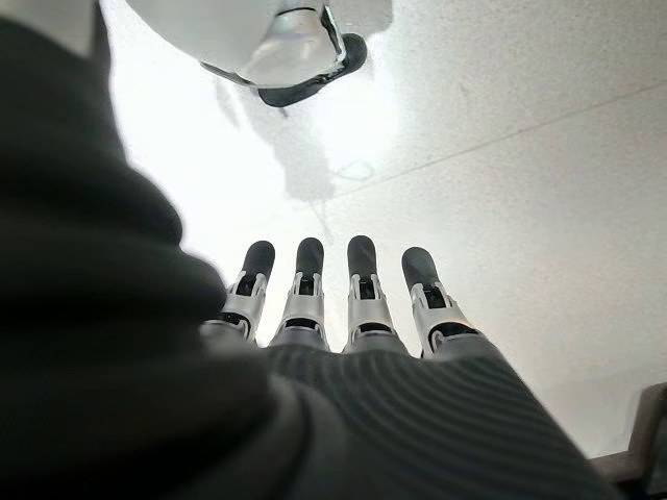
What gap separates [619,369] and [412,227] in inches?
25.94

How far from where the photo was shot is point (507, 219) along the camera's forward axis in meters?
0.571

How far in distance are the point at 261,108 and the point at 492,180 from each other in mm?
409

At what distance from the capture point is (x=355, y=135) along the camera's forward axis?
50.8cm

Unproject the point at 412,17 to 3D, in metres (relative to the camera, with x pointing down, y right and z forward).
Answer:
(-0.326, 0.147, 0.431)

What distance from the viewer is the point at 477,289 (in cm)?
64.5

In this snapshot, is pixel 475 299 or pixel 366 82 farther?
pixel 475 299

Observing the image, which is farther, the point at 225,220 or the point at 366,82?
the point at 225,220

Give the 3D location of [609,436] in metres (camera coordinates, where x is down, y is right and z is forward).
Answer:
(0.528, 0.862, 0.858)

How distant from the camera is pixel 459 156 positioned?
1.710ft

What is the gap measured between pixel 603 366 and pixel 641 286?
0.229 meters

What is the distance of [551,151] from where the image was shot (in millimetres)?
510

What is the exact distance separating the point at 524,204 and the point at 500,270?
137 millimetres

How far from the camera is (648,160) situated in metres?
0.506

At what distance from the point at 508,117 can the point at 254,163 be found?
0.412 m

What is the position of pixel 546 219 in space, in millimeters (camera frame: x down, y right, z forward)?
(-60, 439, 567)

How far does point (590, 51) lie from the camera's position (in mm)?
439

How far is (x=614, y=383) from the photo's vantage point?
29.76 inches

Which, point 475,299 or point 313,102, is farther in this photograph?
point 475,299

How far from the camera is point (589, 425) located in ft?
2.752

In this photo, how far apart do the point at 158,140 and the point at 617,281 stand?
910 mm
